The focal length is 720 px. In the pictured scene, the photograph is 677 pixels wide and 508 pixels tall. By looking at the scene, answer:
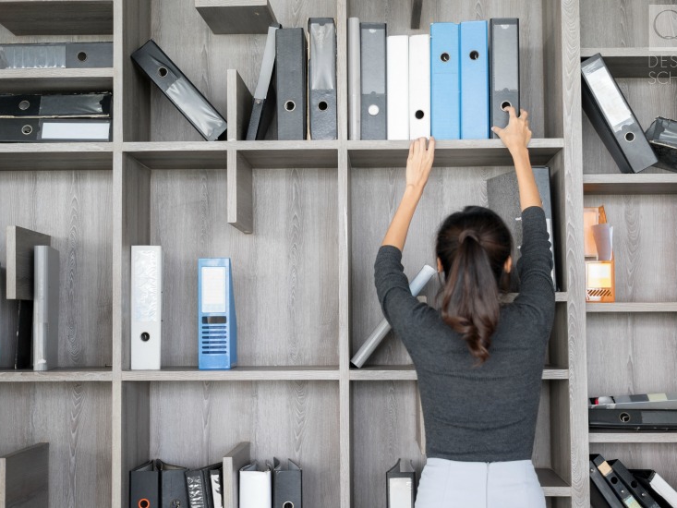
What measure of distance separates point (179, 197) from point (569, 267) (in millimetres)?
1235

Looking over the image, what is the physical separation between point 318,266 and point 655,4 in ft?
4.58

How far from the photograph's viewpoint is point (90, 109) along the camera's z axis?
2150mm

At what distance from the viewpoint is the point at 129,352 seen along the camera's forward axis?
6.93 ft

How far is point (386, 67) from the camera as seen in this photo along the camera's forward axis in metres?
2.05

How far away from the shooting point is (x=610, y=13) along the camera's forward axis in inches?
92.0

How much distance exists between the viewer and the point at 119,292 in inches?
80.7

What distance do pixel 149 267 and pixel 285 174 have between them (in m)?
0.54

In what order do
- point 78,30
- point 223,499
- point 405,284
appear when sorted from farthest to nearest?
point 78,30 → point 223,499 → point 405,284

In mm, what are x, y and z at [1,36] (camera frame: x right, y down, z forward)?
(-1122, -724, 2397)

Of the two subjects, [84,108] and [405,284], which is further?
[84,108]

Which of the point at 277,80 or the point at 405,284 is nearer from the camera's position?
the point at 405,284

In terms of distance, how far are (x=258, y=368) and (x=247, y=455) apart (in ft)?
0.92

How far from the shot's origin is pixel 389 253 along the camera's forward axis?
1.62m

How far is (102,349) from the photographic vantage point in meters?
2.31

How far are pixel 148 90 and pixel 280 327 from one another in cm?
88

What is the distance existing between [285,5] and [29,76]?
830 millimetres

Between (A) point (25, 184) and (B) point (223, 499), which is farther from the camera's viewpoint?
(A) point (25, 184)

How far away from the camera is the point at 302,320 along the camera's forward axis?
2295 mm

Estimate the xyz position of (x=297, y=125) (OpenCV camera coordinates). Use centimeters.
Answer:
(-12, -37, 206)

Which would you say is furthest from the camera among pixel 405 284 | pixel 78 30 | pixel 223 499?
pixel 78 30

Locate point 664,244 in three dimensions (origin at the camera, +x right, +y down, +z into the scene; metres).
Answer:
(1.05, -0.03, 2.28)

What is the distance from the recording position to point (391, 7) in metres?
2.35
